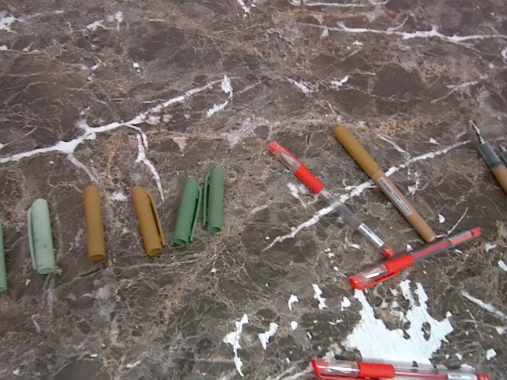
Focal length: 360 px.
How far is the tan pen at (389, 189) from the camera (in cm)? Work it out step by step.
Real size ≈ 13.9 cm
Opposite edges: (335, 126), (432, 240)
Apparent size = sqrt((432 - 335)^2 + (240 - 126)^2) = 150 px
Distance = focal length * real size / apparent size = 360 * 13.9 / 150 = 33.4 cm
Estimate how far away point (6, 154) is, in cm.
31.7
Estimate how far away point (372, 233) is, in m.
0.325
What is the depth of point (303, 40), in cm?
42.5
